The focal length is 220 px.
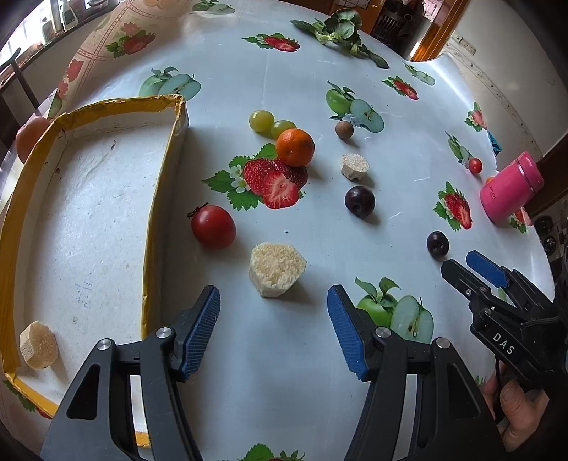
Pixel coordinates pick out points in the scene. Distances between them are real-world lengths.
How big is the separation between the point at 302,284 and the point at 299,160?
10.7 centimetres

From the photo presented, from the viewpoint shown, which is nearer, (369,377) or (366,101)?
(369,377)

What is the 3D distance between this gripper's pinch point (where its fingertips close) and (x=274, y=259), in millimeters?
19

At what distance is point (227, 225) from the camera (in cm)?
14.9

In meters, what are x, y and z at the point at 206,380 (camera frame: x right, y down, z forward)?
(-0.047, 0.104, 0.124)

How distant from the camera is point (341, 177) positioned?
8.24 inches

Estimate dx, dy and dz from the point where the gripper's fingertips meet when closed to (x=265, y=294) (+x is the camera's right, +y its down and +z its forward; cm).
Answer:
(-0.5, 0.8, 1.7)

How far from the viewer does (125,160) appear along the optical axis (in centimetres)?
17.7

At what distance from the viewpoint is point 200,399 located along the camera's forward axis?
0.383 feet

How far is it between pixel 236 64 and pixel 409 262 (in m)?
0.323

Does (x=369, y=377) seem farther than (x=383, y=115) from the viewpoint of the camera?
No

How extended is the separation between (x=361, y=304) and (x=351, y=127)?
0.187 m

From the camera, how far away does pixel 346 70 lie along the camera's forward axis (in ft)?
0.904

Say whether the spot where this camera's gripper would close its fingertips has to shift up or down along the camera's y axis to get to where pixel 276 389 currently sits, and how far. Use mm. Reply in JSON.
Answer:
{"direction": "down", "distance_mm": 76}

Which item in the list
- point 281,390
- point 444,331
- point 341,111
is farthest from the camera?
point 341,111

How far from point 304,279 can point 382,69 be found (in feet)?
1.444

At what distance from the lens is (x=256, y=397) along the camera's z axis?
4.83 inches

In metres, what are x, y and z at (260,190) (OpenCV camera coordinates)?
(-0.011, -0.037, 0.189)

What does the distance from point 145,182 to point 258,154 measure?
11.2 cm

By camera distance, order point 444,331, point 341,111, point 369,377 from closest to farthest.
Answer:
1. point 369,377
2. point 444,331
3. point 341,111

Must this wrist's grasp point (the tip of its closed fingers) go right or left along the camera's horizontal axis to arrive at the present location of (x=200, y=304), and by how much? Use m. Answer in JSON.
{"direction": "left", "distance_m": 0.034}

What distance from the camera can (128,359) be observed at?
61 mm

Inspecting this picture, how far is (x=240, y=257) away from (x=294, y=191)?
0.077 metres

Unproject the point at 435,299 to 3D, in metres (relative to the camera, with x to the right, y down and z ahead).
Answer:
(0.161, 0.066, 0.166)

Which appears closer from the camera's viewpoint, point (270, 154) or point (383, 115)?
point (270, 154)

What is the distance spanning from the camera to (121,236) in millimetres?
151

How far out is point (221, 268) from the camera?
15.9 cm
